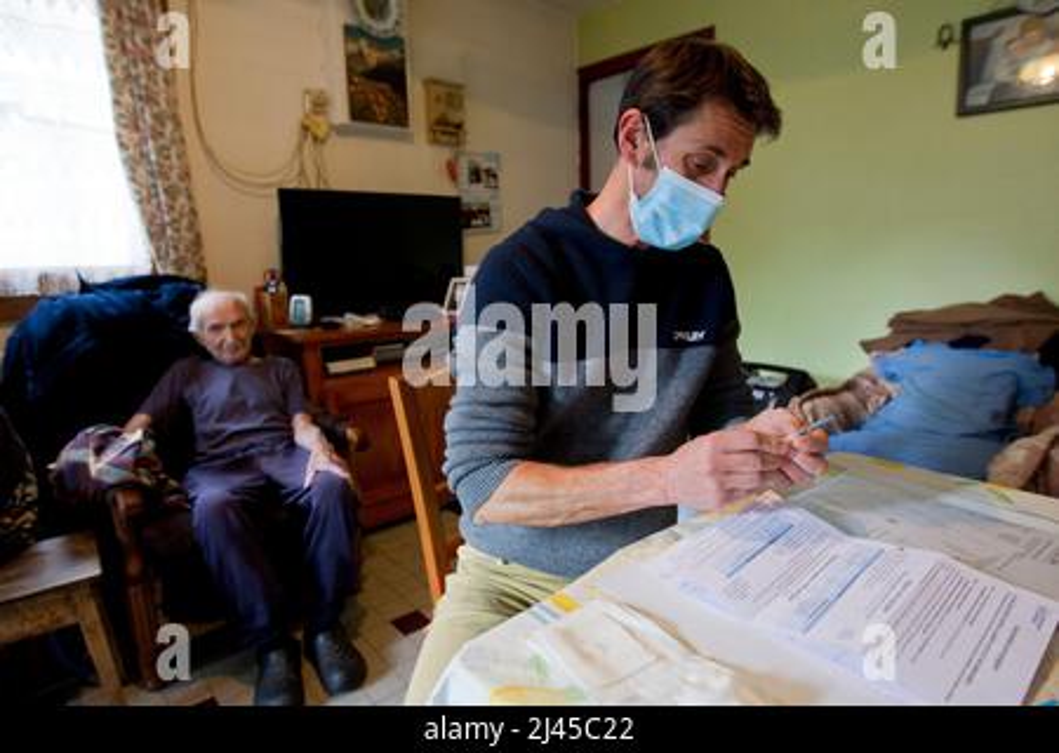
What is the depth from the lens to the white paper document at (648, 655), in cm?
47.8
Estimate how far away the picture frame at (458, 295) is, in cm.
267.2
